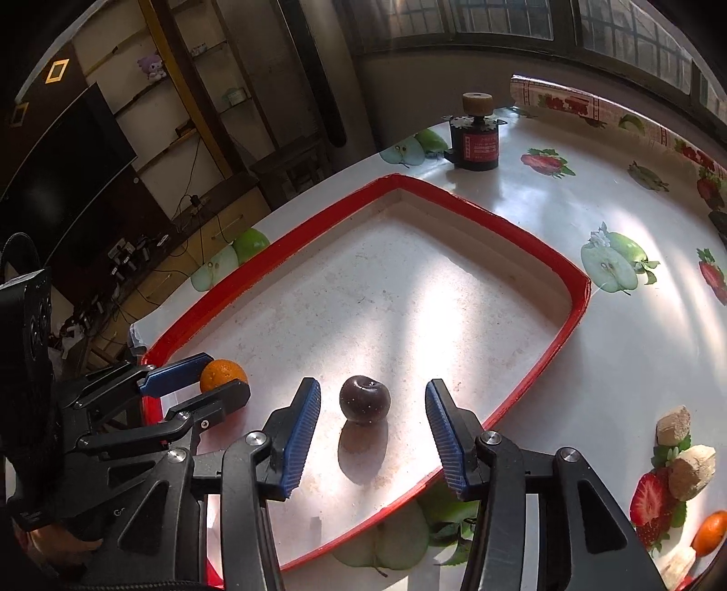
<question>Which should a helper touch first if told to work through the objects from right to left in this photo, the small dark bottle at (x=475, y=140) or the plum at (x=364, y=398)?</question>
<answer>the small dark bottle</answer>
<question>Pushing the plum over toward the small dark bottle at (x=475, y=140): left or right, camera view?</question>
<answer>right</answer>
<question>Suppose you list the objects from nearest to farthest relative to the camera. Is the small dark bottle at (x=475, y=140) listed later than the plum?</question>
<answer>yes</answer>
